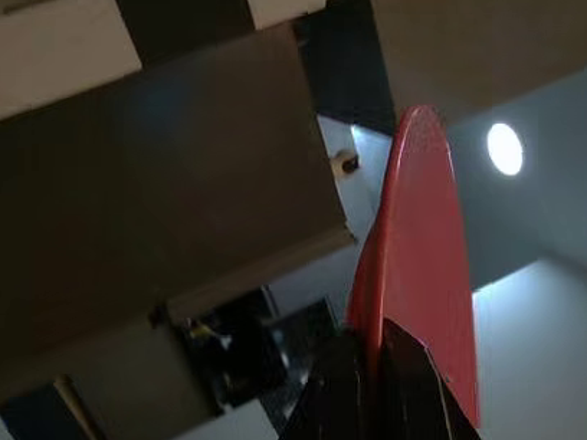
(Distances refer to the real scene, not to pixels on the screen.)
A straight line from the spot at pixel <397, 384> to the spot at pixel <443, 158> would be 5.4 inches long.
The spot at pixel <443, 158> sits 8.1 inches from the camera.
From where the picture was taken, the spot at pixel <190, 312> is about 45.4 inches away.
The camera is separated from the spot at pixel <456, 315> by 8.4 inches.
